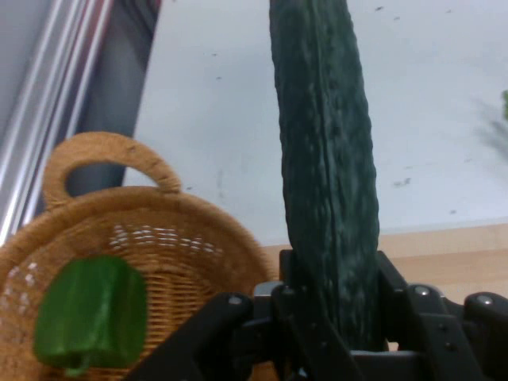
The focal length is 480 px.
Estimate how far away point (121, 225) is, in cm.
38.8
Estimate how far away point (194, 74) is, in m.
0.520
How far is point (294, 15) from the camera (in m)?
0.159
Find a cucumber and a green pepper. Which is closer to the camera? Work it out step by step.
Cucumber: pixel (325, 199), depth ≈ 14.7 cm
Green pepper: pixel (91, 313), depth ≈ 33.6 cm
Compare the depths: 14.7 < 33.6
Closer to the camera: cucumber
